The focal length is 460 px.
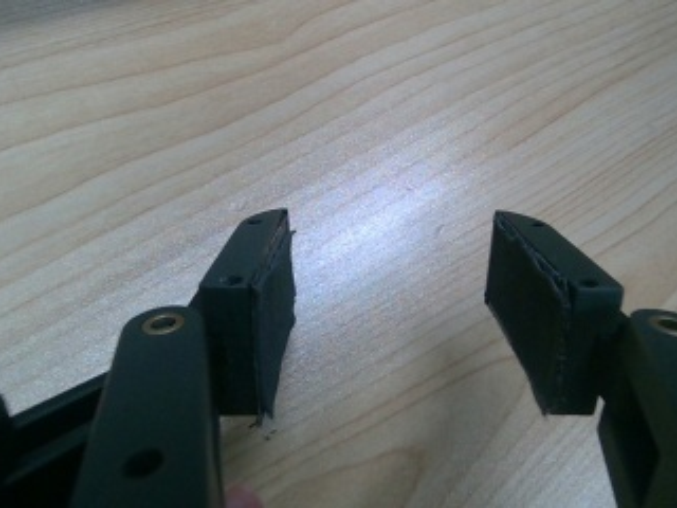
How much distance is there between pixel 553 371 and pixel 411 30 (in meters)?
0.133

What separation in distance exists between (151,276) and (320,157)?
5.6 centimetres

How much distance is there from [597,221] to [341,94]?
0.298 feet

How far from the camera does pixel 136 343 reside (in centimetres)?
6.9

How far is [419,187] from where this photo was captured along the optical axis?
0.445 feet

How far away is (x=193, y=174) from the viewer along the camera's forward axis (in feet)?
0.409

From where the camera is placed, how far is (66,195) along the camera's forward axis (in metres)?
0.116

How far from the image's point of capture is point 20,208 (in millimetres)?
113

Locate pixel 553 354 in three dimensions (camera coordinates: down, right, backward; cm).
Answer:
(1.7, 3.6, -7.5)

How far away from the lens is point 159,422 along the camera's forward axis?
56mm

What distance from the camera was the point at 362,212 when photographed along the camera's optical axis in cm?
12.9

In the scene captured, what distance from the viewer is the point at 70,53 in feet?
0.437

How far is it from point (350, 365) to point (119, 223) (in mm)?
67

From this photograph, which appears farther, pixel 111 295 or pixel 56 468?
pixel 111 295

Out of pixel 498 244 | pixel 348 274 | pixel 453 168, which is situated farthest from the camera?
pixel 453 168

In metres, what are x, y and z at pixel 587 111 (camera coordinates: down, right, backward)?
(-0.052, 0.091, -0.162)

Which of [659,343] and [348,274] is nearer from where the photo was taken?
[659,343]

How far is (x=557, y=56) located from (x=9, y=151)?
182 millimetres

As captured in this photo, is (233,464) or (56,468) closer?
(56,468)

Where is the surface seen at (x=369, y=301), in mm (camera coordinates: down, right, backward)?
(12, 8, -118)

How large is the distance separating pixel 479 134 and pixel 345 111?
44mm

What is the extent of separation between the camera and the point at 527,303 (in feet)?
0.273

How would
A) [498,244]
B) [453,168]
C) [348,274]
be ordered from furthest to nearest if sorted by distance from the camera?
[453,168] > [348,274] > [498,244]
